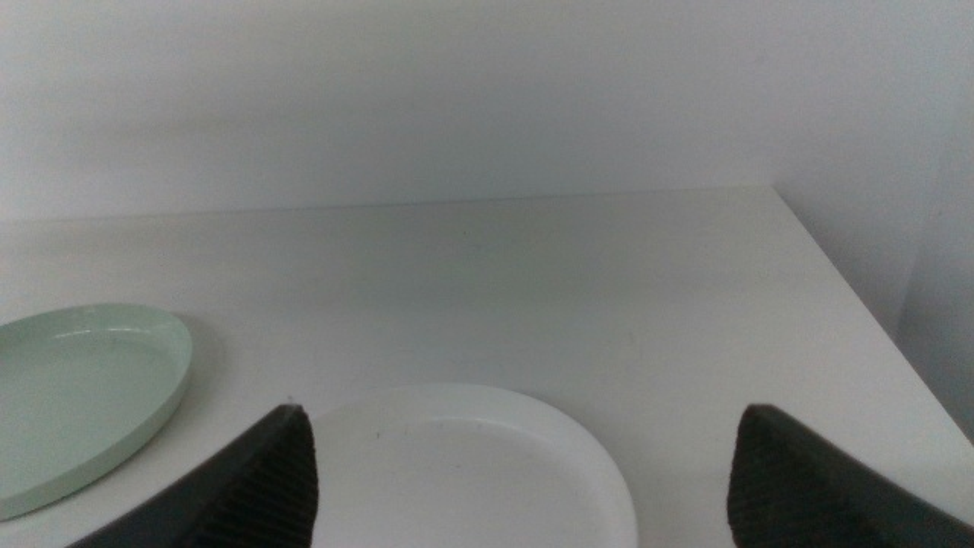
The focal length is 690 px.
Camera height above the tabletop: 25.2 centimetres
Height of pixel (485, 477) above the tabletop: 0.0 centimetres
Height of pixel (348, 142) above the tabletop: 6.5 centimetres
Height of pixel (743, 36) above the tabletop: 13.7 centimetres
